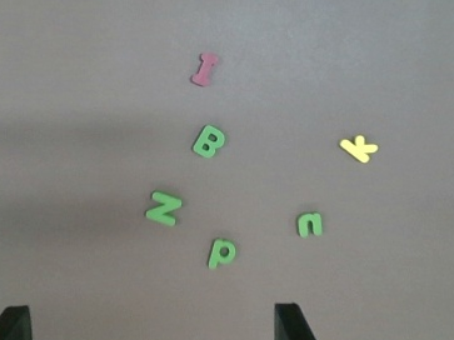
Along the approach direction, how far must the gripper still advance to reach the green letter near (211, 139)? Reply in plain English.
Answer:
That'd be 338 millimeters.
Please tell me how far I should go up or down in the gripper's frame to center on the green letter near (211, 139). Reply in plain English.
Answer:
Looks like 22 millimeters up.
How far should you strafe to line up with the green letter near (211, 139)? Reply in plain English.
Answer:
About 42 millimeters to the right.
